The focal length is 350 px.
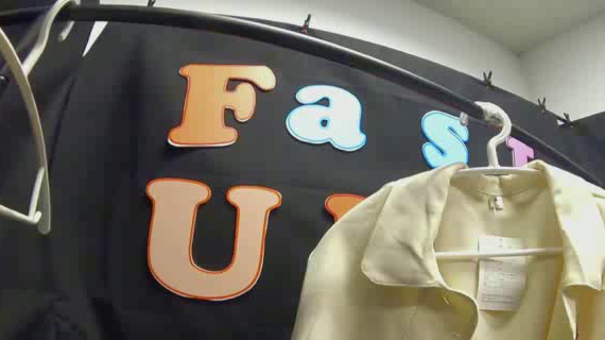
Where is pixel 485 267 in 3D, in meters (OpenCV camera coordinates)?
(0.177, 0.100, 0.281)

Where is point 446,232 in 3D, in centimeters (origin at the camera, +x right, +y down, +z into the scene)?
(14.5, 6.7, 31.4)

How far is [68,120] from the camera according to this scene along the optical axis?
2.430 feet

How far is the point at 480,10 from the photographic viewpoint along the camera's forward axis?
194.3cm

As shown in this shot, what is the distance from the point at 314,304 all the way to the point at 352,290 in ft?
0.132

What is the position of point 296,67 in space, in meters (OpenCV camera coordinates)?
(-0.023, -0.357, 0.996)

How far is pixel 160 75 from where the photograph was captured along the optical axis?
866mm

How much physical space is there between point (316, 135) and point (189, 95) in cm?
36.9

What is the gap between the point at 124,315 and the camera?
649 mm

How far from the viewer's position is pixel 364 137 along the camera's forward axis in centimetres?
93.7

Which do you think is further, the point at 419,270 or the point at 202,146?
the point at 202,146

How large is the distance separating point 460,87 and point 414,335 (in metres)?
1.080

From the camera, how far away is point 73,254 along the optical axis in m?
0.657

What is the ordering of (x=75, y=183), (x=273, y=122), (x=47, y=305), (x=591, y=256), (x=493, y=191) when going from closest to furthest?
(x=591, y=256)
(x=493, y=191)
(x=47, y=305)
(x=75, y=183)
(x=273, y=122)

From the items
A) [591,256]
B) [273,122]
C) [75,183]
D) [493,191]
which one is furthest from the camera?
[273,122]

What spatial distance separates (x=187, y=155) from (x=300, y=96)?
363 mm

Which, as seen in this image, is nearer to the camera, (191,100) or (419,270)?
(419,270)

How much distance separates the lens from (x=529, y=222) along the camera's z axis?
296 millimetres

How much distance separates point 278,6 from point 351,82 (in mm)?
622

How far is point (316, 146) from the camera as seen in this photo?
0.898 m

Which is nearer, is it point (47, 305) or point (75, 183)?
point (47, 305)

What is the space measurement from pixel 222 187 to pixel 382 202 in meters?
0.532

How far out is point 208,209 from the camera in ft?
2.530
